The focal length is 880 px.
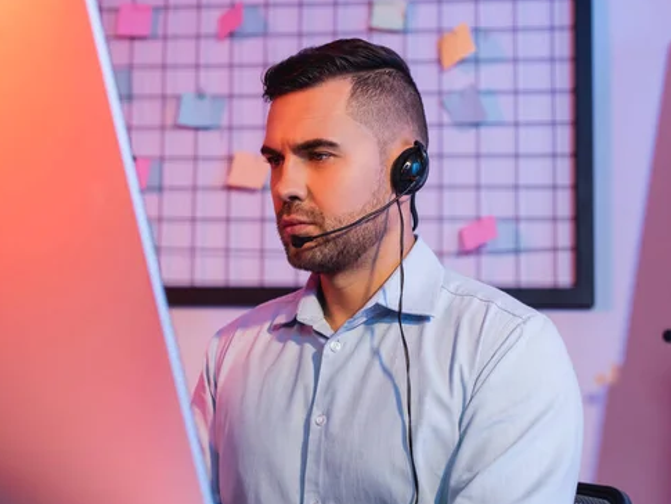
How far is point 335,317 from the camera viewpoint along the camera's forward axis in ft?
4.44

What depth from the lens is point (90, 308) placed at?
46cm

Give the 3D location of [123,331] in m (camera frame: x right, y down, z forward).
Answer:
(-0.11, 0.04, 0.45)

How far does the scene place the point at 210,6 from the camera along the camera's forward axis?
217 cm

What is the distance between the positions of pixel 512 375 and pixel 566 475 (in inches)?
5.4

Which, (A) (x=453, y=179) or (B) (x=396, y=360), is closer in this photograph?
(B) (x=396, y=360)

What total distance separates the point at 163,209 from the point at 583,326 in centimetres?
102

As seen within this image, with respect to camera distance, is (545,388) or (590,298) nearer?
(545,388)

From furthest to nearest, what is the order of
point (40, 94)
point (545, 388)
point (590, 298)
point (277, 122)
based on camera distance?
point (590, 298) > point (277, 122) > point (545, 388) > point (40, 94)

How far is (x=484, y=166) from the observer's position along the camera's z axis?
2.01 meters

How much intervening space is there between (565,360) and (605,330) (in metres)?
0.83

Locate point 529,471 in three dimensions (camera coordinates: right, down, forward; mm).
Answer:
(229, 259, 1043)

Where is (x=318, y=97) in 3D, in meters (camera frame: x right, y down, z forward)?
(-0.02, -0.23, 1.30)

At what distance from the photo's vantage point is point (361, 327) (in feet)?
4.25

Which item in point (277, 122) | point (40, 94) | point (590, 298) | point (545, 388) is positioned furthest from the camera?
point (590, 298)

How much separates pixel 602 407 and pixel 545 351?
0.88 m

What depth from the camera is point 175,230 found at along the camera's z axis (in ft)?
7.01

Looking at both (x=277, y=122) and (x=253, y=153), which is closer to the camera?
(x=277, y=122)

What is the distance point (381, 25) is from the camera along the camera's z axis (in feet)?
6.77

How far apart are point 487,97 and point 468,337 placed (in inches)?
37.8

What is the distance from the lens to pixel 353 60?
1.34 meters

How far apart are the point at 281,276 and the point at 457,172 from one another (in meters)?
0.48

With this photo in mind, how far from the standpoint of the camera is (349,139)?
4.20 feet
